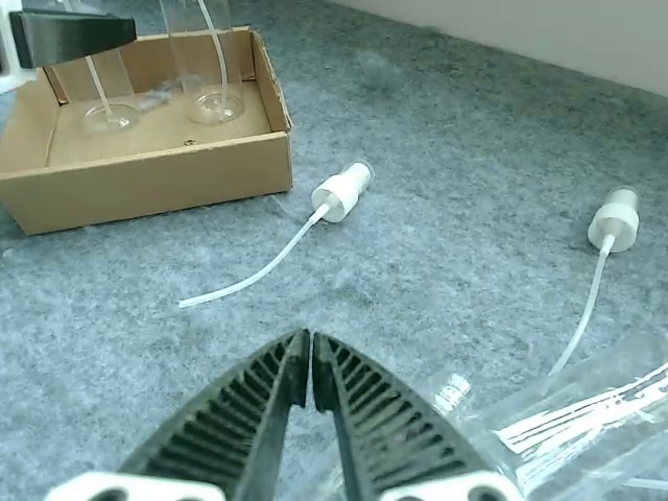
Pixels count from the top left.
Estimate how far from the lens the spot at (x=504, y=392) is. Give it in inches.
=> That's 8.0 in.
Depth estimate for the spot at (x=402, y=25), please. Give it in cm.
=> It's roughly 45.8 cm from the lens.
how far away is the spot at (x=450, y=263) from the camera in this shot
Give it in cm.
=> Its depth is about 25.4 cm.
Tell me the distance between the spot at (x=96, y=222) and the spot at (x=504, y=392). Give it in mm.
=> It's about 232 mm.
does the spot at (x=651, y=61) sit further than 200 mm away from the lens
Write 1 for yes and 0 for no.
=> 1
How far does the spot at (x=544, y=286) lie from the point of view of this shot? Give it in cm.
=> Looks like 24.4 cm.
